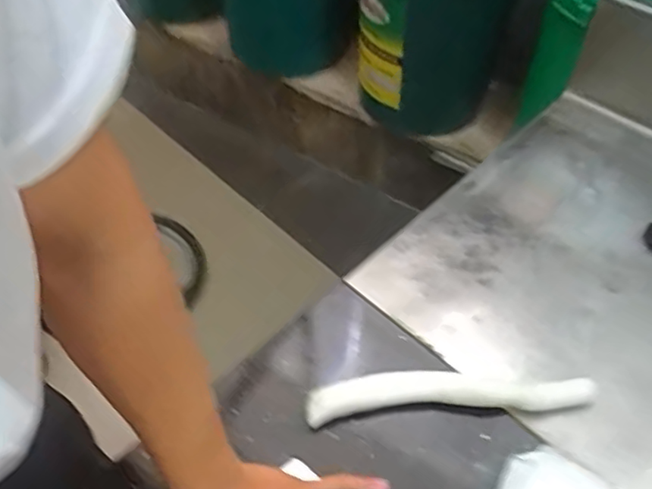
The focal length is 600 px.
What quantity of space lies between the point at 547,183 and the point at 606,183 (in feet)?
0.233

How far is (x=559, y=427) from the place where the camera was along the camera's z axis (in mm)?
544

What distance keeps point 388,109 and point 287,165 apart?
536 millimetres

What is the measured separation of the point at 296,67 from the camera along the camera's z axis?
5.852ft

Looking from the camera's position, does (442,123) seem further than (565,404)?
Yes

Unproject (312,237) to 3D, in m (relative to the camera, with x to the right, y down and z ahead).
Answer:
(-0.047, -0.024, 2.159)

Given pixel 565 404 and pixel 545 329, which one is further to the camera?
pixel 545 329

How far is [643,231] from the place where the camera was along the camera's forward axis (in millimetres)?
714

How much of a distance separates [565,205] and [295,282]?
3.851 feet

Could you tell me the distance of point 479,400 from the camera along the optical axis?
53.1 centimetres

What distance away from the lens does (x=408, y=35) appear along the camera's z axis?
1.453 metres

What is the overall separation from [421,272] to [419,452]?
0.706 feet

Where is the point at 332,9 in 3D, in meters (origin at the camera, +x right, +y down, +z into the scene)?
(0.017, -0.615, 1.582)

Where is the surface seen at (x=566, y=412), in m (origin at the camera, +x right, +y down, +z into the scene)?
(0.227, 0.158, 0.555)

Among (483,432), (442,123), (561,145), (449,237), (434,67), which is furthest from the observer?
(442,123)

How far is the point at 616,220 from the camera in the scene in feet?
2.362

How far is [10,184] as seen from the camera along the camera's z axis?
239mm

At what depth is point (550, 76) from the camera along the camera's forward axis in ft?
4.471

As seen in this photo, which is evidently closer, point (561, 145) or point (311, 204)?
point (561, 145)

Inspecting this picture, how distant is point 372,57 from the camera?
1.542m

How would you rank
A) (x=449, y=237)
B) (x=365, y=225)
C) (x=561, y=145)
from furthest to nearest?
(x=365, y=225) > (x=561, y=145) > (x=449, y=237)

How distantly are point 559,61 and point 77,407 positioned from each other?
117.0 cm

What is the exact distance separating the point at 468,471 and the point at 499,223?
0.317 m
